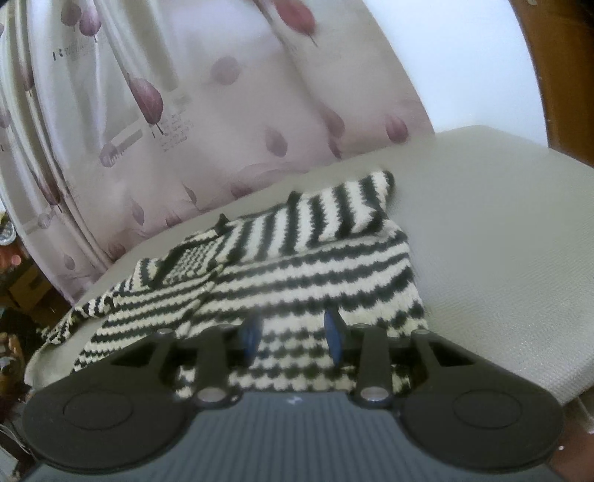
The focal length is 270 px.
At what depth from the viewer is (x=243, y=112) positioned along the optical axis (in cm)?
63.0

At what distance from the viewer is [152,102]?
559 mm

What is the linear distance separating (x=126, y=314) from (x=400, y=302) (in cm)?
40.4

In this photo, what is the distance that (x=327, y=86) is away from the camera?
0.55 meters

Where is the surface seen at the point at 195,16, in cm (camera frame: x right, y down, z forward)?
(-24.0, -57.1, 48.1)

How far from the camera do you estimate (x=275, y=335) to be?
22.7 centimetres

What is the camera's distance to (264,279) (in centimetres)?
31.4

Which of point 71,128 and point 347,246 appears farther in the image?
point 71,128

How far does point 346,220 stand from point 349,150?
15.26 inches

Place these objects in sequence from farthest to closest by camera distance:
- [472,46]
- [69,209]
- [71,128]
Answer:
[69,209]
[71,128]
[472,46]

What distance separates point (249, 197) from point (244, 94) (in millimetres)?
267

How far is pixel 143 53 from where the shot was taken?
1.671 ft

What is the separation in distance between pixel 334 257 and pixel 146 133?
0.69 m

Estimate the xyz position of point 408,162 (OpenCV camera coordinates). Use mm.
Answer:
(220, -154, 474)

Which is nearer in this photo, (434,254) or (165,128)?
(434,254)

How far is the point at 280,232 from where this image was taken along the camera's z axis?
1.290 feet

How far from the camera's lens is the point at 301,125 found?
636 mm
